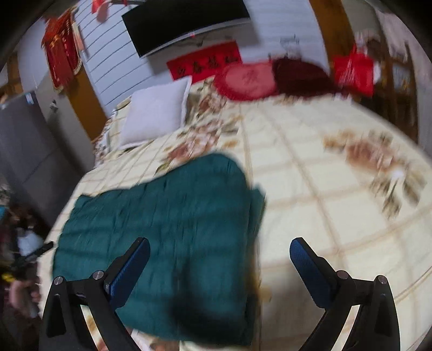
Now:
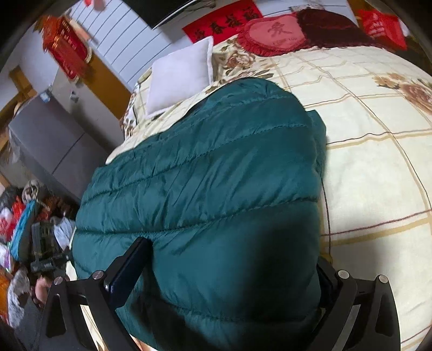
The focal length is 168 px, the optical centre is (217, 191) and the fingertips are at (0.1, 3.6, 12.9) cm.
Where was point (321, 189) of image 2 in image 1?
[255, 239]
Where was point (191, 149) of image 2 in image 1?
[163, 216]
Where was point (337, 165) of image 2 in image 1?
[269, 220]
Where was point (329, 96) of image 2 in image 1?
[277, 161]
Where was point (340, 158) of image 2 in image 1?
[272, 215]
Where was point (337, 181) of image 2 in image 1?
[267, 231]
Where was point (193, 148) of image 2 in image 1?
[165, 216]
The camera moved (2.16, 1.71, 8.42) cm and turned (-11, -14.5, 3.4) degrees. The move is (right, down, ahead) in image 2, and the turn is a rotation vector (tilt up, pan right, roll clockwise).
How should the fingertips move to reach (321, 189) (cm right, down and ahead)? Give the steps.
In image 1: (255, 239)
Lens distortion: too large to triangulate
Depth ≈ 12.3 cm
Right of the camera ≈ 8.9 cm
Down from the camera ≈ -0.1 cm
From the fingertips = (right, down, depth) − fingertips = (8.9, -0.1, 12.3) − (0.1, 3.6, 12.9) = (8.8, -3.7, -0.6) cm
Would closing now pinch that exact spot? no
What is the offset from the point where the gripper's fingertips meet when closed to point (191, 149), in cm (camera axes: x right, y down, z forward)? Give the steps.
In image 1: (163, 216)
Lens distortion: too large to triangulate
Depth ≈ 11.6 cm
Right of the camera = (x − centre x) × depth ÷ focal length = (191 − 217) × 11.6 ÷ 168 = -1.8 cm
Down from the camera = (y − centre y) × depth ÷ focal length = (149 − 191) × 11.6 ÷ 168 = -2.9 cm
From the fingertips = (right, down, depth) − fingertips = (-1.8, -2.9, 11.6) − (0.1, 3.6, 12.9) = (-1.9, -6.5, -1.3) cm
Would closing now pinch that exact spot? no
